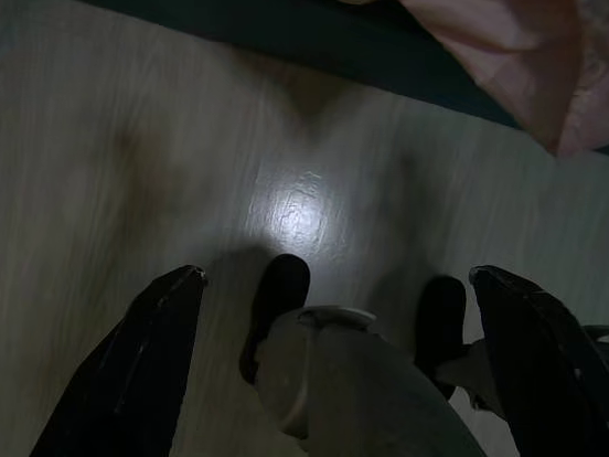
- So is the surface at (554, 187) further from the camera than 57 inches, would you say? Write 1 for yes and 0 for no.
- 0
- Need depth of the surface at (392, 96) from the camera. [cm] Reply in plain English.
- Along the camera's viewing axis, the surface at (392, 96) is 66.1 centimetres out.
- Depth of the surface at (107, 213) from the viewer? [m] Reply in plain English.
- The camera sees the surface at (107, 213) at a depth of 0.617 metres.
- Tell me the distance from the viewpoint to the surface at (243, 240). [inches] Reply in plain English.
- Looking through the camera, the surface at (243, 240) is about 25.1 inches away.
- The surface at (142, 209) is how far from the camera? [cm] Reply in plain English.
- Seen from the camera, the surface at (142, 209) lies at a depth of 62.3 centimetres.
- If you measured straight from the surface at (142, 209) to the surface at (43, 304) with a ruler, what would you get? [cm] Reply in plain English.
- Straight-line distance, the surface at (142, 209) to the surface at (43, 304): 18.6 centimetres.
